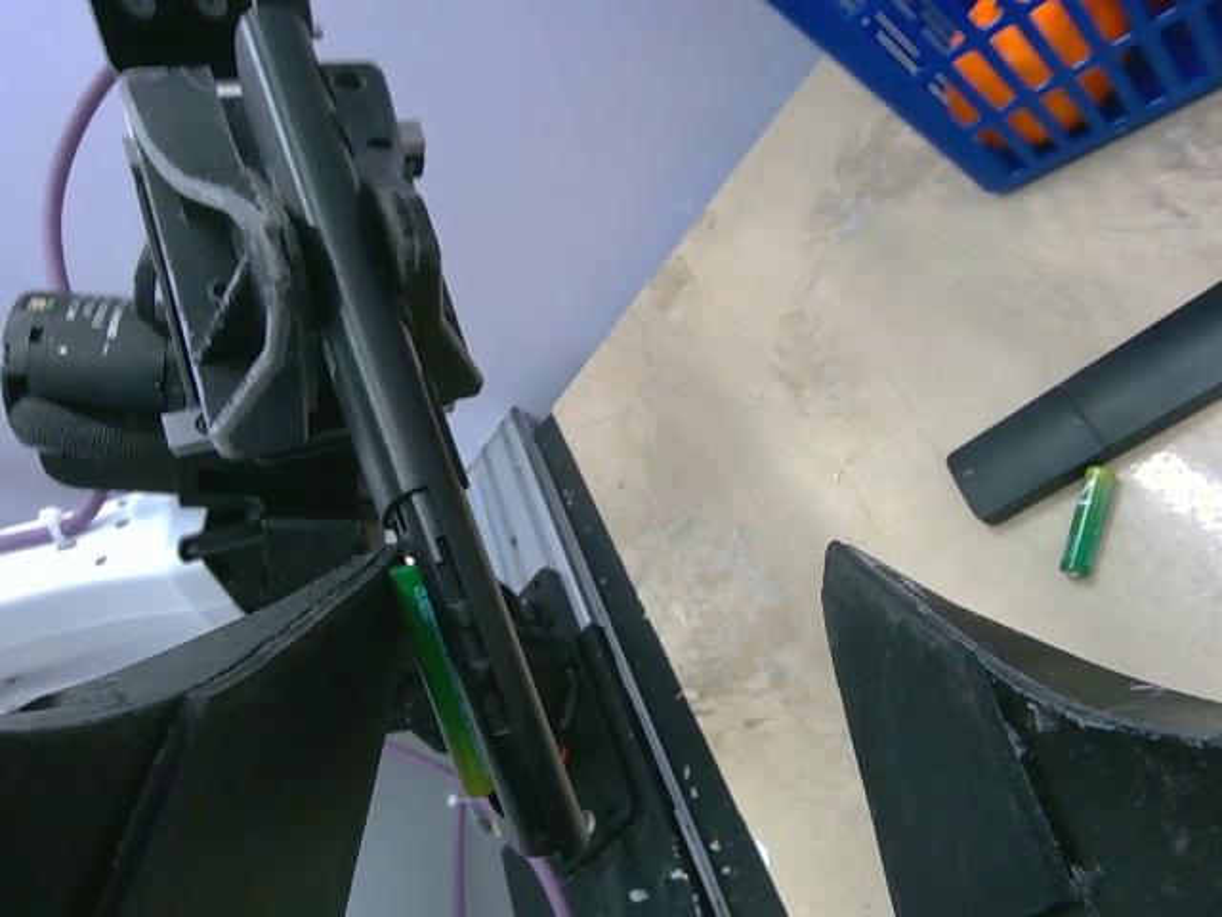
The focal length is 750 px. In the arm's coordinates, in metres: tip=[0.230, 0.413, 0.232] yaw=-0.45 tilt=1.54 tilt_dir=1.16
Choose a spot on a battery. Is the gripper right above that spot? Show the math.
Battery: at (1096, 495)
Going straight down, the gripper lands at: (619, 560)
Gap right in the picture ≈ 0.049 m
Gap up in the picture ≈ 0.088 m
Picture right, in the arm's axes = (cos(yaw), sin(yaw)) = (cos(-0.45), sin(-0.45)) = (0.900, -0.435)
Picture up, in the arm's axes = (-sin(yaw), cos(yaw)) = (0.435, 0.900)
Move = gap right × picture right + gap up × picture up = 0.049 × (0.900, -0.435) + 0.088 × (0.435, 0.900) = (0.082, 0.058) m
Target = tip + move = (0.230, 0.413) + (0.082, 0.058) = (0.312, 0.471) m
Length of the move = √(0.082² + 0.058²) = 0.100 m
Lined up (within 0.02 m)? 0.100 ≥ 0.02, so no
